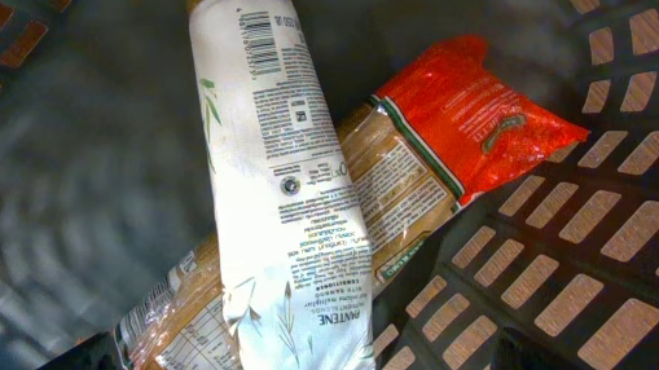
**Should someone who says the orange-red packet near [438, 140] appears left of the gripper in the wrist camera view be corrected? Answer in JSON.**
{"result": "yes"}

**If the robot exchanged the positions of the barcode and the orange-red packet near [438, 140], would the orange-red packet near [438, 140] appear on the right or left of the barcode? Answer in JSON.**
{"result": "left"}

